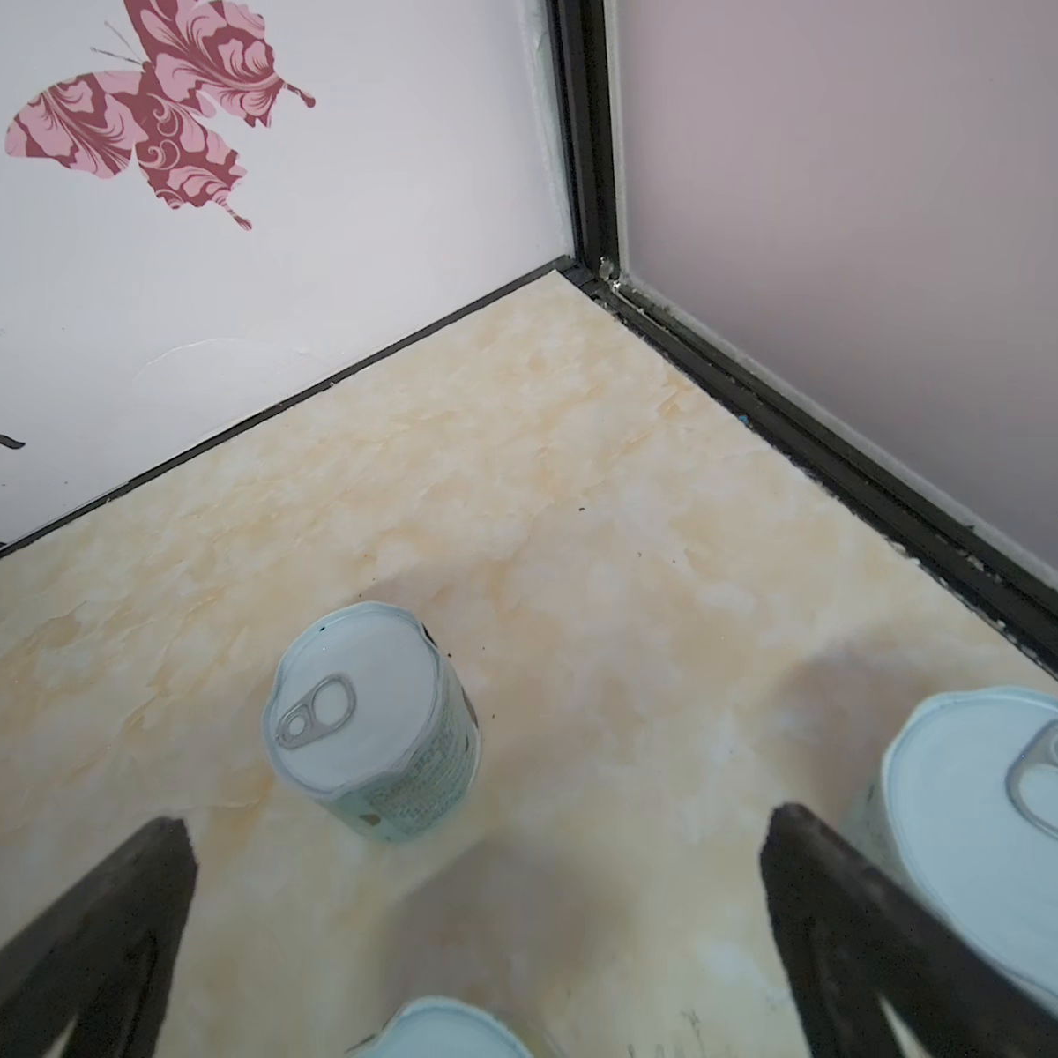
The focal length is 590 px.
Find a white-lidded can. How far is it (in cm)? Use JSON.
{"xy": [372, 736], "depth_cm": 22.0}
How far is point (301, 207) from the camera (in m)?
0.446
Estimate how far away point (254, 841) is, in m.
0.269
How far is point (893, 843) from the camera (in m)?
0.164
